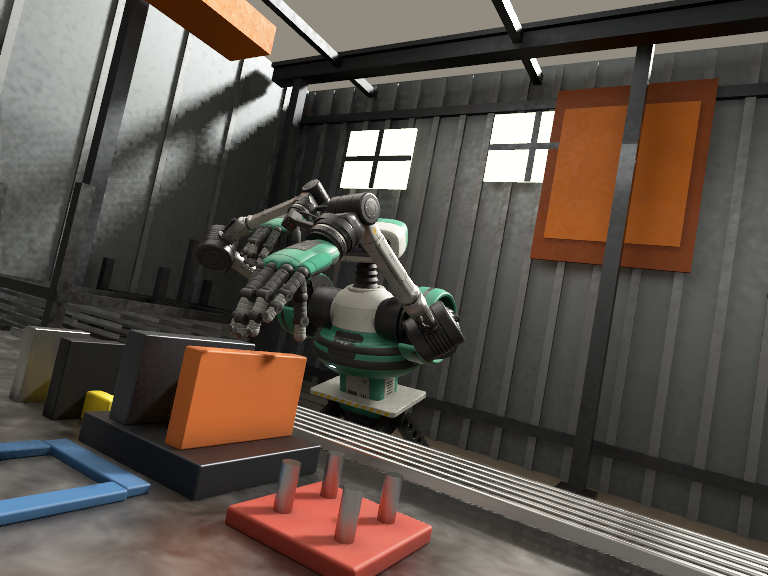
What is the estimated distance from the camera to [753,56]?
4152mm

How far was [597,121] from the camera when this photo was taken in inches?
181.74

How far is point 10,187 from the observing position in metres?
4.014

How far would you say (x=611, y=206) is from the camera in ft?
14.549

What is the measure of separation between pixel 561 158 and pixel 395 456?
14.857 feet

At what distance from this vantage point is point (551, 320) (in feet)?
15.165

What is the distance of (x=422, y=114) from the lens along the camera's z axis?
5.668 metres

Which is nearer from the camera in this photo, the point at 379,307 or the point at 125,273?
the point at 379,307

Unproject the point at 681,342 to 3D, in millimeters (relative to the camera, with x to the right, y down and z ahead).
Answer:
(2429, 445, 4131)

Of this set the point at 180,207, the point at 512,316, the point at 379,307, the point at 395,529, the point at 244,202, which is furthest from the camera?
the point at 244,202

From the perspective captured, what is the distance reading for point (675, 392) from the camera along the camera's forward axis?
409.6cm

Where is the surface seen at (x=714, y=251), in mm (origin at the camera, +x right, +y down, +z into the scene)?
(2690, -297, 4118)

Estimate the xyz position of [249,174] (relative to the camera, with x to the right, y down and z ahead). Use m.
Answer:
(-1.611, -1.360, 6.060)

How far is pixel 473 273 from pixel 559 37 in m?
2.233

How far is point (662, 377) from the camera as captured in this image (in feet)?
13.473

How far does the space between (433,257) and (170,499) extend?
4.948m

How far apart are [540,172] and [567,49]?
42.05 inches

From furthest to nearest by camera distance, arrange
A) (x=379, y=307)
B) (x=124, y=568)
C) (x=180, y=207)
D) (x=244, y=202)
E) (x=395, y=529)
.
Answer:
1. (x=244, y=202)
2. (x=180, y=207)
3. (x=379, y=307)
4. (x=395, y=529)
5. (x=124, y=568)

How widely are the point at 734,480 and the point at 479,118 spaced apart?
395.9 cm

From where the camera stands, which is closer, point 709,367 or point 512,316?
point 709,367

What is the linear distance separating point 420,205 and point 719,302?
2904 millimetres

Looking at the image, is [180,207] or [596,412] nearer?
[596,412]

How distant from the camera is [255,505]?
0.526 metres
